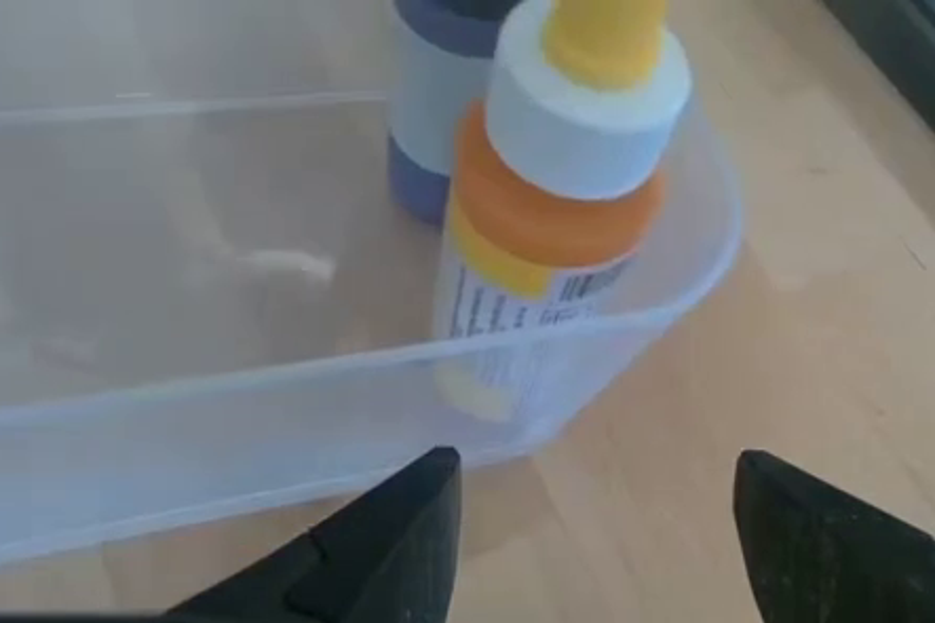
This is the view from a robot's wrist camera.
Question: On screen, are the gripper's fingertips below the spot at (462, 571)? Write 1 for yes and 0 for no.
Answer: 0

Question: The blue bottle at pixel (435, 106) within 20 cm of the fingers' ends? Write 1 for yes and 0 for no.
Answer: 1

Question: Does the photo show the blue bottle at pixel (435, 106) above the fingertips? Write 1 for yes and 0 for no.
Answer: 1

